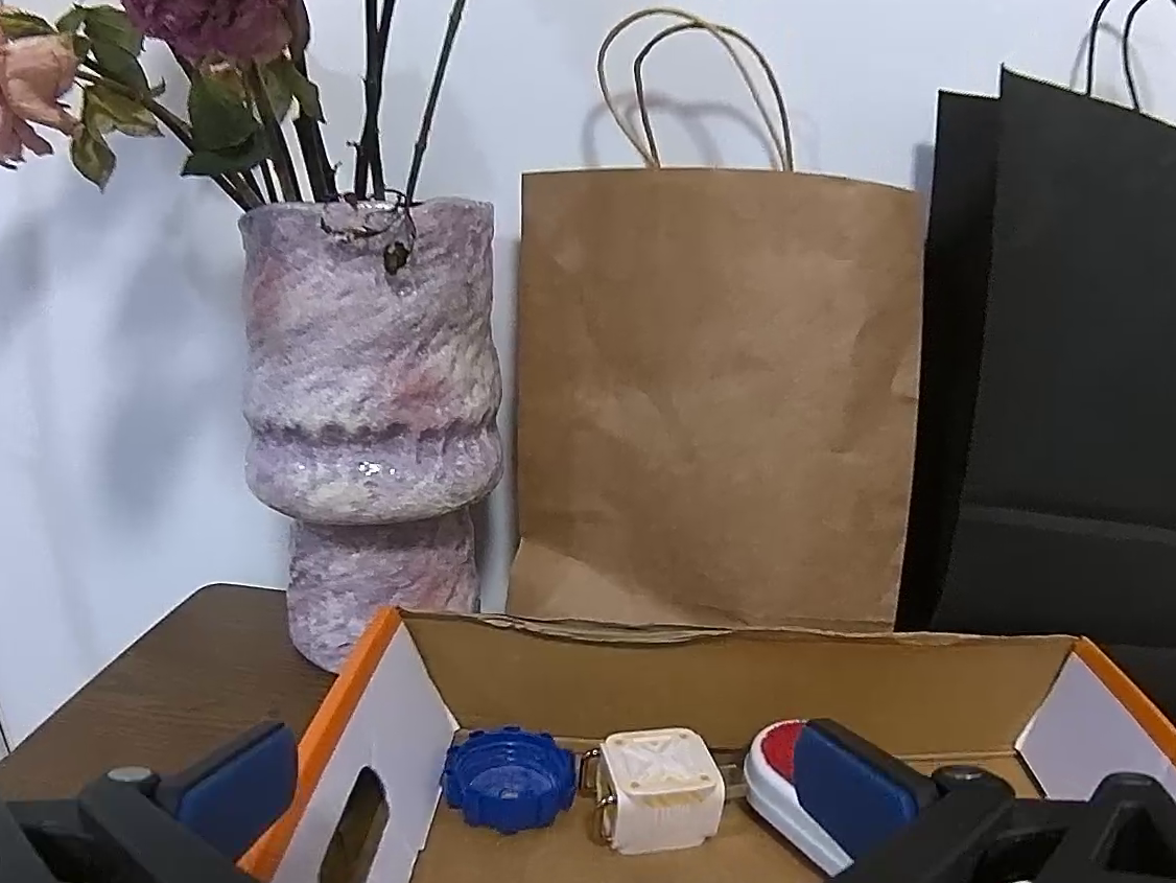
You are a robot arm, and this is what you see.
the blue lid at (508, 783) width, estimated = 5.3 centimetres
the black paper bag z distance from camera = 26.7 centimetres
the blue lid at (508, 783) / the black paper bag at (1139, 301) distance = 35.1 centimetres
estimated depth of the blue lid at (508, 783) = 29.6 centimetres
